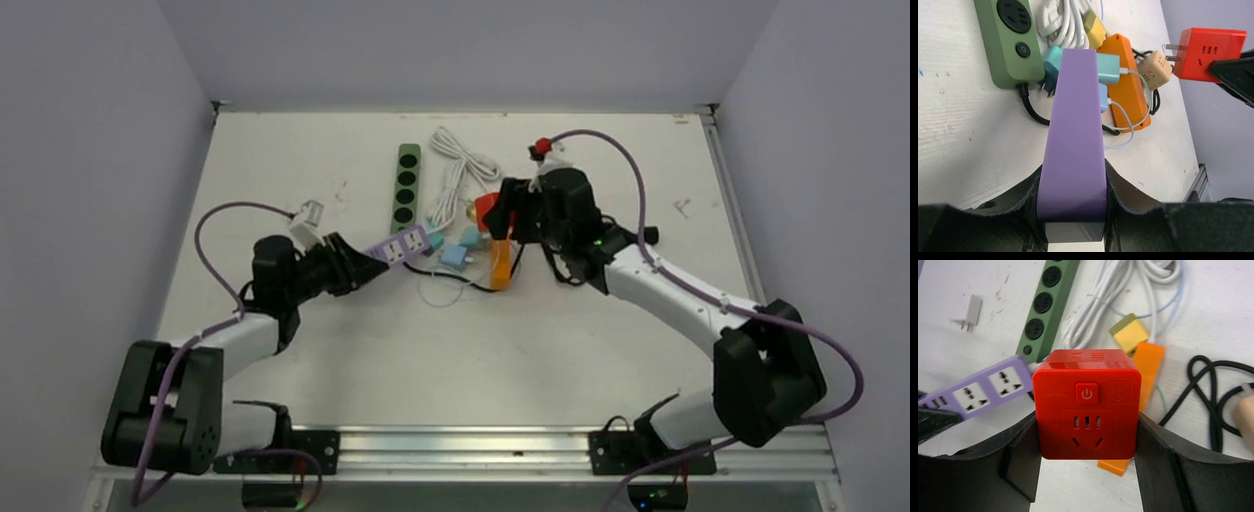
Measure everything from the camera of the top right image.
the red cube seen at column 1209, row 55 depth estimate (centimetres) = 23
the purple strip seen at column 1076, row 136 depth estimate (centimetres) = 11
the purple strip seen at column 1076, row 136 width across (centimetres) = 3
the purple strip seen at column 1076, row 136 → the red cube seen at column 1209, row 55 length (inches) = 8
